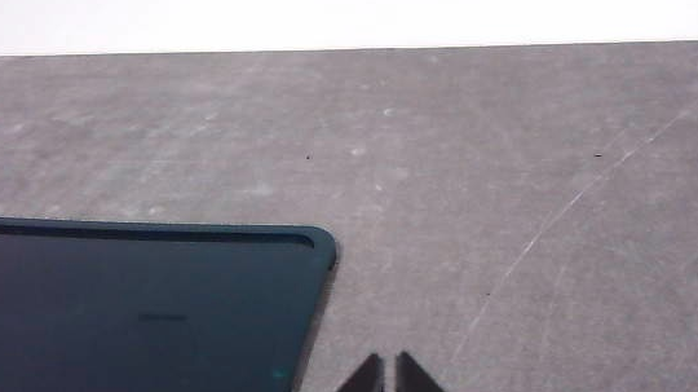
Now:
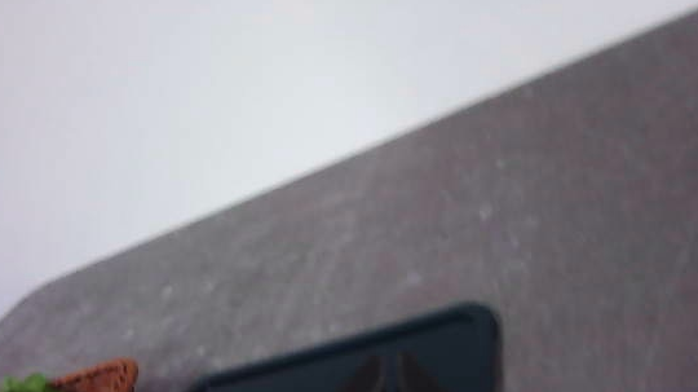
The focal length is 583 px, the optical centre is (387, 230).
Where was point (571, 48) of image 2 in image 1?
[485, 33]
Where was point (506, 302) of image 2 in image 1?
[351, 238]
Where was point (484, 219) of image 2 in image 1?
[354, 156]
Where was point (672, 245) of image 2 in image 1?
[523, 232]
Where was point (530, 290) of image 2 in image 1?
[379, 234]
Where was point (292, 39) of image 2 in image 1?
out of view
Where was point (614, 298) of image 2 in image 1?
[457, 263]
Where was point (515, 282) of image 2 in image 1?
[366, 222]
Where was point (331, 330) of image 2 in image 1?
[151, 213]
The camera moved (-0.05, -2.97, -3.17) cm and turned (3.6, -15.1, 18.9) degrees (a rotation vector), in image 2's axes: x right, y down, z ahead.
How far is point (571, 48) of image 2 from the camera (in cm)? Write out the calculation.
Same point in image 1: (485, 33)
Lens distortion: small
Without the rotation = (485, 33) rotated by (-3.6, 15.1, -18.9) degrees = (578, 13)
Shift in y = 13 - 48 = -35 px
Pixels from centre = 13 - 230 = -217 px
Depth = (focal length · move down - pixels from centre · move ahead) / shift = (583 · (-2.97) - (-217) · (-3.17)) / (-35) = (-1731.51 - 687.89) / (-35) = -2419.4 / (-35) = 69.1 cm
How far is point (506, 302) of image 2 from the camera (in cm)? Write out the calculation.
Same point in image 1: (351, 238)
Lens distortion: small
Without the rotation = (351, 238) rotated by (-3.6, 15.1, -18.9) degrees = (514, 261)
Shift in y = 261 - 302 = -41 px
Pixels from centre = 261 - 230 = 31 px
Depth = (focal length · move down - pixels from centre · move ahead) / shift = (583 · (-2.97) - 31 · (-3.17)) / (-41) = (-1731.51 - (-98.27)) / (-41) = -1633.24 / (-41) = 39.8 cm
